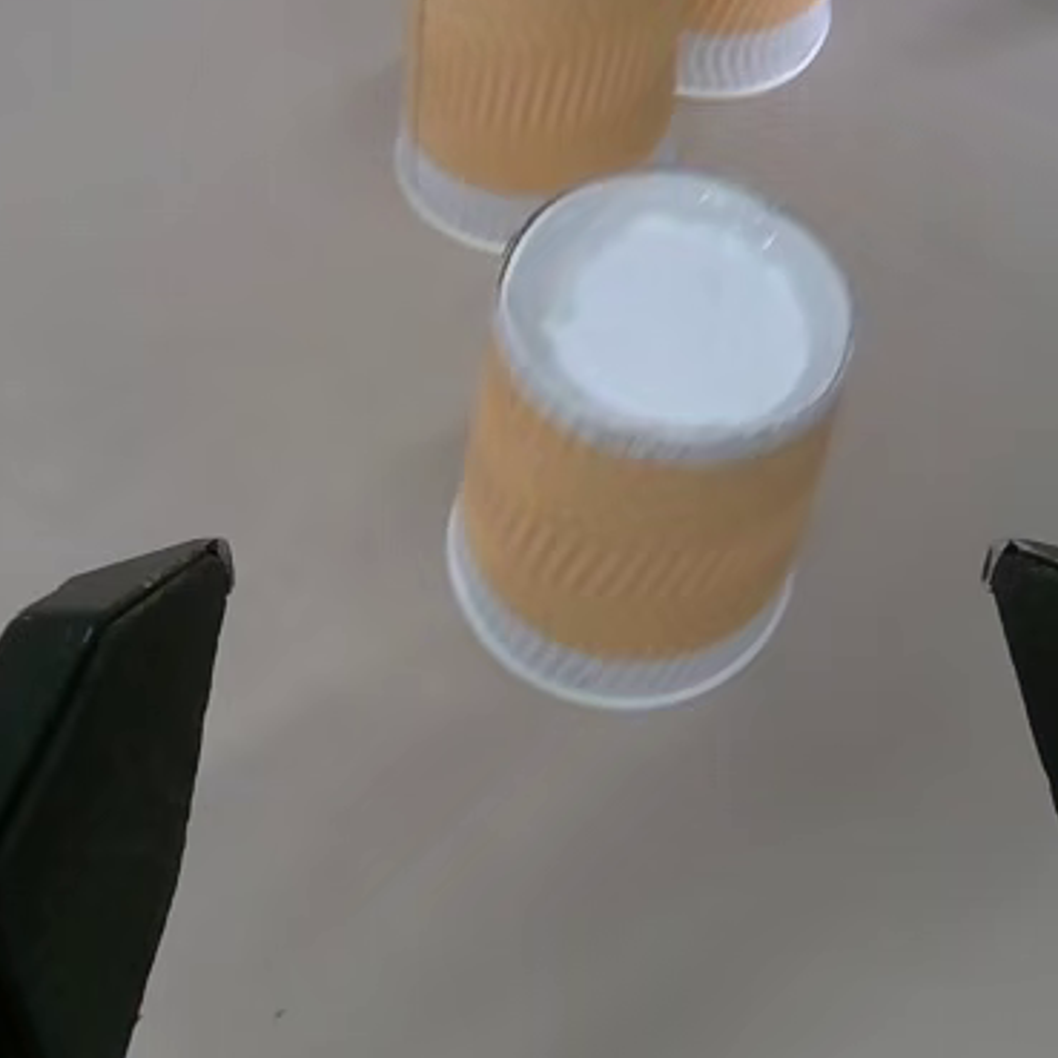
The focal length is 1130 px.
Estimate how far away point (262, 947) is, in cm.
19.7
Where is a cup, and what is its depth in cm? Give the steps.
Location: (672, 325)
Edges: (477, 404), (819, 477)
Apparent size = √((819 − 477)² + (477 − 404)²) = 350 px
Physical size ≈ 5.5 cm
Distance from the camera = focal length × physical size / apparent size = 1130 × 5.5 / 350 = 17.8 cm
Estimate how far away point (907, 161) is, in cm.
28.6
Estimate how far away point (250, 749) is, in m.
0.214
